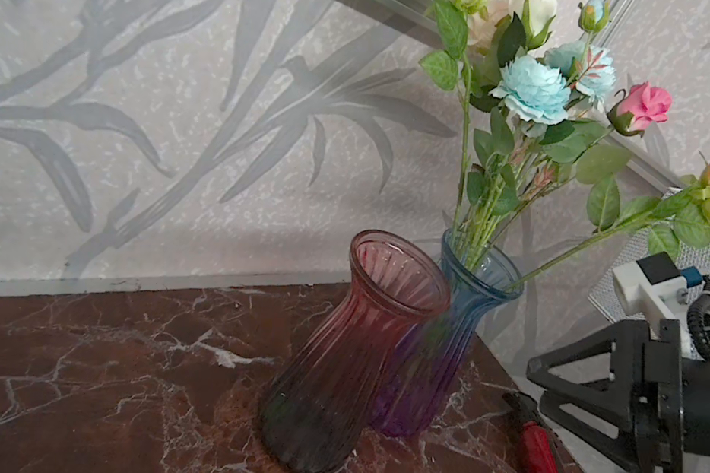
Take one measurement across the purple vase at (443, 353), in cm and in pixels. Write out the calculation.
Real size ≈ 22.0 cm
Opposite edges: (408, 435), (488, 250)
Apparent size = √((488 − 408)² + (435 − 250)²) = 202 px
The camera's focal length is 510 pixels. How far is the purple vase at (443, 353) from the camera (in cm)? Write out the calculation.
Distance = focal length × real size / apparent size = 510 × 22.0 / 202 = 55.5 cm
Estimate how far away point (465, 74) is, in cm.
50.3
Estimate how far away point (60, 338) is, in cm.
46.9
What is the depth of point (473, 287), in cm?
50.5
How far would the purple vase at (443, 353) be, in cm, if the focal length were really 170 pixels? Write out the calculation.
Distance = focal length × real size / apparent size = 170 × 22.0 / 202 = 18.5 cm
